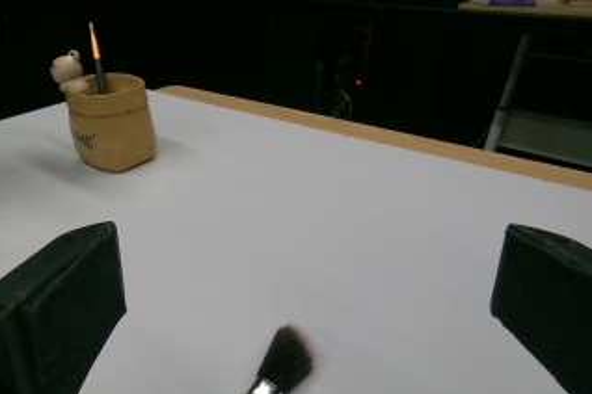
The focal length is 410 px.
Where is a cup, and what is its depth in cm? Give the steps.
Position in the image: (112, 121)
Edges: (105, 92), (121, 172)
Apparent size = sqrt((121 - 105)^2 + (172 - 92)^2) = 82 px
Real size ≈ 7.6 cm
Distance = focal length * real size / apparent size = 410 * 7.6 / 82 = 38.0 cm
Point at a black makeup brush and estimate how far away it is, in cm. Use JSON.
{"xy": [274, 381], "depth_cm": 18.7}
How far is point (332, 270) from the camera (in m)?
0.268
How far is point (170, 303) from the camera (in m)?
0.244
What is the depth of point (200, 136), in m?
0.469
